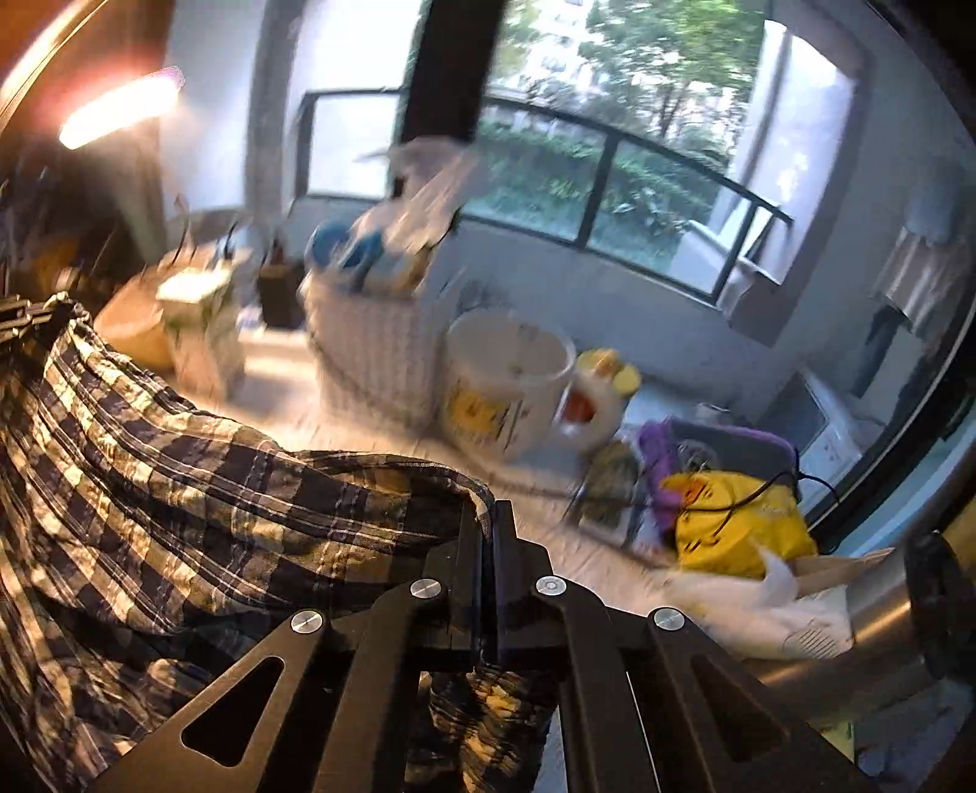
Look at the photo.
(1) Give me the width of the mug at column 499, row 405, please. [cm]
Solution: 12.6 cm.
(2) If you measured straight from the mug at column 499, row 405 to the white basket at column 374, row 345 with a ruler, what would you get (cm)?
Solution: 9.6 cm.
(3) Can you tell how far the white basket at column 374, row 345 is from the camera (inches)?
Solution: 9.6 in.
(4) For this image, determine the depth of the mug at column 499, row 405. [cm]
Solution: 26.1 cm.
